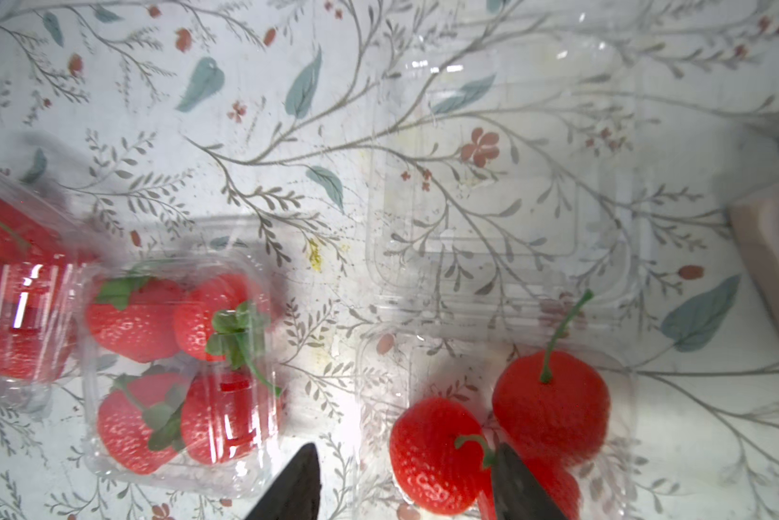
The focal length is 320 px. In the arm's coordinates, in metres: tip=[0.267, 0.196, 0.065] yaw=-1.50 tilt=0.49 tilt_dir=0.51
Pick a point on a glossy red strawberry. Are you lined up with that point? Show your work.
Glossy red strawberry: at (440, 474)
Spot straight below the gripper: (426, 421)
Gap right in the image ≈ 0.006 m
Gap up in the image ≈ -0.015 m
Image right, in the arm's axes = (cos(yaw), sin(yaw)) = (cos(-1.50), sin(-1.50)) = (0.071, -0.997)
Image up, in the arm's axes = (-sin(yaw), cos(yaw)) = (0.997, 0.071)
Move = gap right × image right + gap up × image up = 0.006 × (0.071, -0.997) + (-0.015) × (0.997, 0.071) = (-0.015, -0.007) m
Target = tip + move = (0.267, 0.196) + (-0.015, -0.007) = (0.252, 0.189) m
Distance to move = √((-0.015)² + (-0.007)²) = 0.017 m
Lined up (within 0.02 m)? 0.017 < 0.02, so yes
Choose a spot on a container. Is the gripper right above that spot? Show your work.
Container: at (177, 317)
Spot straight below the gripper: (426, 421)
Gap right in the image ≈ -0.106 m
Gap up in the image ≈ 0.035 m
Image right, in the arm's axes = (cos(yaw), sin(yaw)) = (cos(-1.50), sin(-1.50)) = (0.071, -0.997)
Image up, in the arm's axes = (-sin(yaw), cos(yaw)) = (0.997, 0.071)
Move = gap right × image right + gap up × image up = -0.106 × (0.071, -0.997) + 0.035 × (0.997, 0.071) = (0.027, 0.108) m
Target = tip + move = (0.267, 0.196) + (0.027, 0.108) = (0.294, 0.304) m
Distance to move = √(0.027² + 0.108²) = 0.111 m
Lined up (within 0.02 m)? 0.111 ≥ 0.02, so no
